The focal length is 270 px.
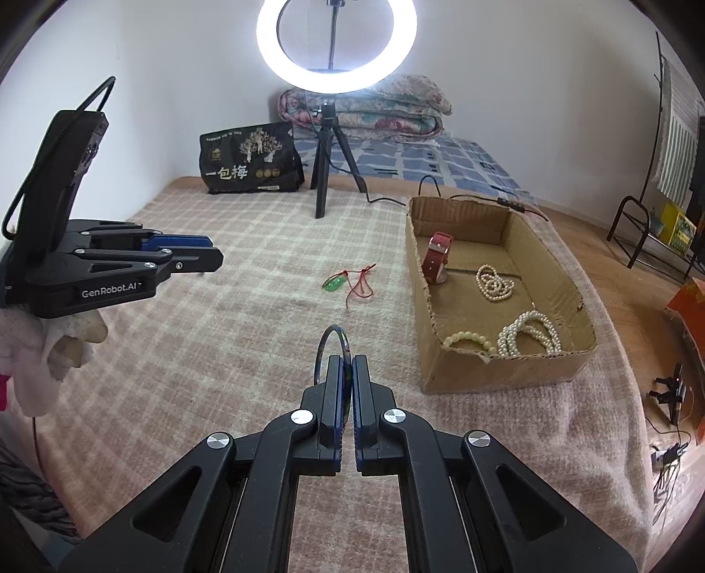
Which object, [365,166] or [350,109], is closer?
[365,166]

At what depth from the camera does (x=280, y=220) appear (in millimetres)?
425

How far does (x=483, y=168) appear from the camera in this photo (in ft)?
2.661

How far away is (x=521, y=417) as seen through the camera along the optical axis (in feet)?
0.583

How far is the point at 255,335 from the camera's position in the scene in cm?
24.9

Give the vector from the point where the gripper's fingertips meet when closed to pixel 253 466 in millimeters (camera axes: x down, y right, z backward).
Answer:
(7, -25, 74)

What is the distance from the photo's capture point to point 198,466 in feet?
0.173

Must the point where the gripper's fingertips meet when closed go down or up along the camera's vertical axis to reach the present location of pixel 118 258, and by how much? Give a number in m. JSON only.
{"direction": "up", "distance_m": 0.056}

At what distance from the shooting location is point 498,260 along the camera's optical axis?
13.03 inches

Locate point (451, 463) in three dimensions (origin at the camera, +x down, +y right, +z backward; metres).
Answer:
(0.049, 0.030, -0.063)

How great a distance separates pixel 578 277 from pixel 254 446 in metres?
0.454

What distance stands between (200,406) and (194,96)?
84.3cm

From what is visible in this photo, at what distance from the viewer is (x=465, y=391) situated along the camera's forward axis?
198 mm

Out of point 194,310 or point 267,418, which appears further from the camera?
point 194,310

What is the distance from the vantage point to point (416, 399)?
201mm

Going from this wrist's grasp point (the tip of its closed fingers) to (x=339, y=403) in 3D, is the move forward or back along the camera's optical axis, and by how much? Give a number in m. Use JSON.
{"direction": "back", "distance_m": 0.042}

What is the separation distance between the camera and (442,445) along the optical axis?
2.70 inches

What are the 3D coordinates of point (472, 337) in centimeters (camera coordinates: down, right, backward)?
(4.1, 11.5, -22.9)

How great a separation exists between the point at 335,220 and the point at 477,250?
0.221 metres

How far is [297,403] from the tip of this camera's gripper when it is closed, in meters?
0.095

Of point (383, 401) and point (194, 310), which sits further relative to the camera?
point (194, 310)

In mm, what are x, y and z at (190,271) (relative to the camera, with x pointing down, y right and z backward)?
(-15, -107, -163)

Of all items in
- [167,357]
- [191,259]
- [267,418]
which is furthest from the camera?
[167,357]

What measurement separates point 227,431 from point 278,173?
473mm

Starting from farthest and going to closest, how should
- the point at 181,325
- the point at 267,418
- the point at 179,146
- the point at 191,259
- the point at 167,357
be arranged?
the point at 179,146
the point at 181,325
the point at 167,357
the point at 267,418
the point at 191,259

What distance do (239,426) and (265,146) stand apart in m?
0.499

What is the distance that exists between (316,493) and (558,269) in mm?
317
